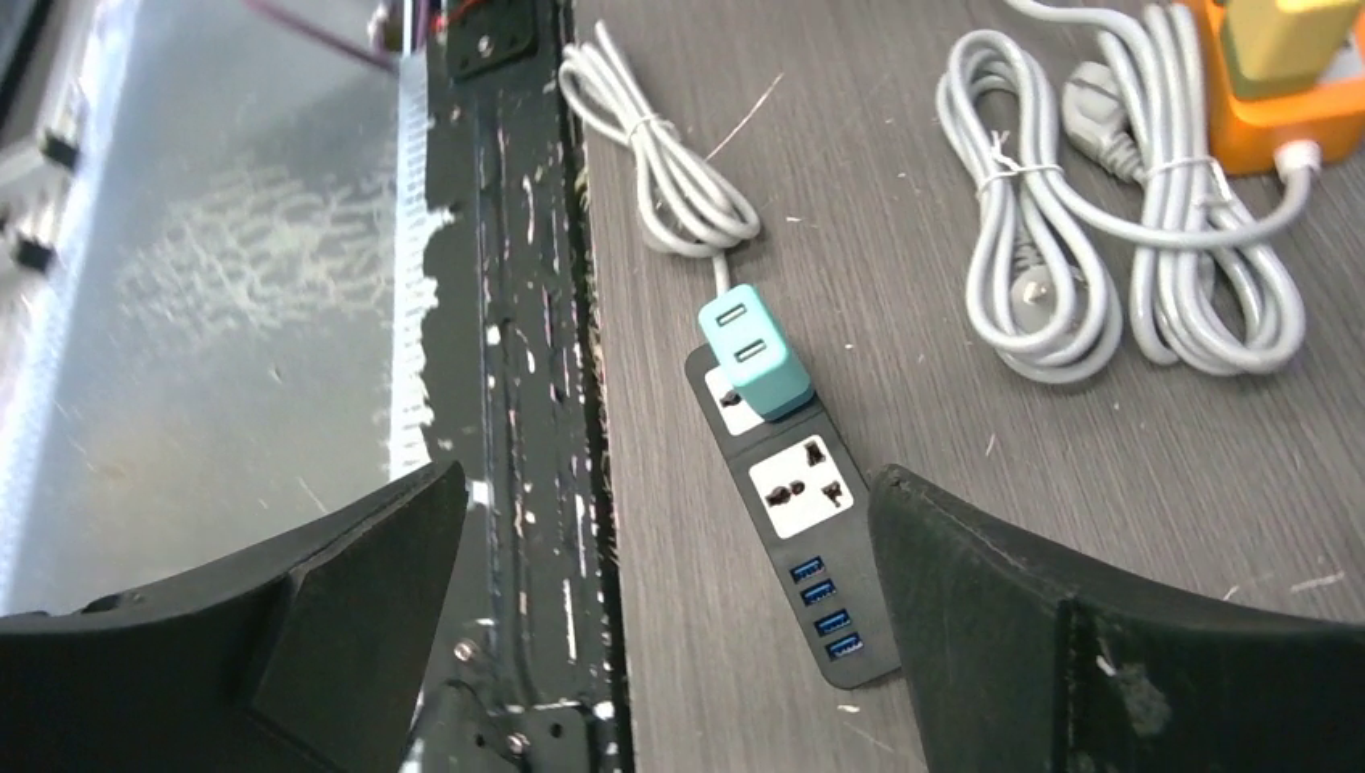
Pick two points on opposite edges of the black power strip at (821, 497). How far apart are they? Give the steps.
Physical span ≈ 4.7 cm
Edge pixels: (756, 527), (864, 479)
Span in the image = √((864 - 756)² + (527 - 479)²) = 118 px
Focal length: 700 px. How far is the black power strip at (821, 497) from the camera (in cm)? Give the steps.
Depth = focal length × physical span / span in the image = 700 × 4.7 / 118 = 27.9 cm
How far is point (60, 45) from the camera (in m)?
0.75
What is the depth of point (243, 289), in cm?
50.1
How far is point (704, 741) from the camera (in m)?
0.30
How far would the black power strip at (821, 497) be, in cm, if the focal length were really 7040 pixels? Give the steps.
Depth = focal length × physical span / span in the image = 7040 × 4.7 / 118 = 280.4 cm
